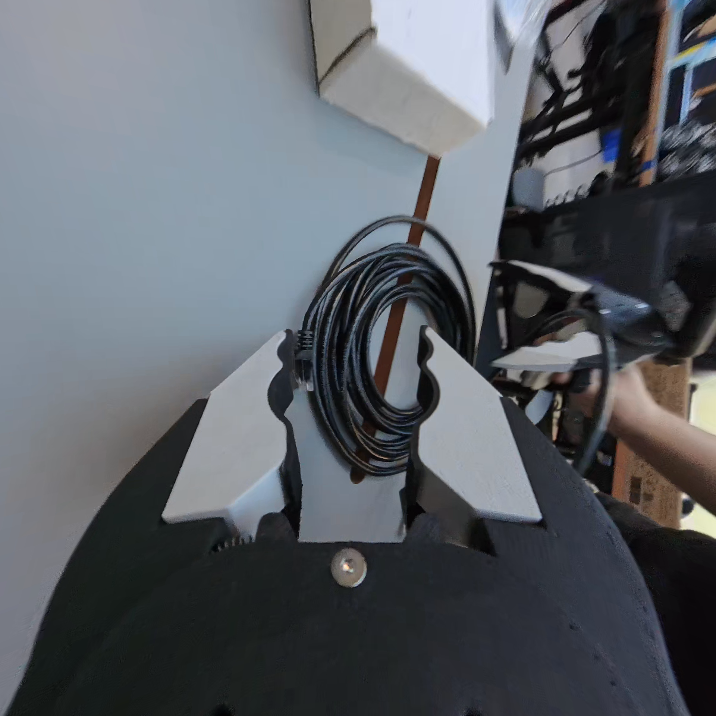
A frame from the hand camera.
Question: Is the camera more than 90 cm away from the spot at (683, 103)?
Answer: yep

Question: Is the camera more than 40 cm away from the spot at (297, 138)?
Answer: nope

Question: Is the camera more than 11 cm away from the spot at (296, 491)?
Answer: yep

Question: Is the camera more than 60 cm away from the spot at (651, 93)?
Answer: yep

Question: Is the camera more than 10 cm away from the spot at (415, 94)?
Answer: yep

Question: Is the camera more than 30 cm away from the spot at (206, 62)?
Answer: nope

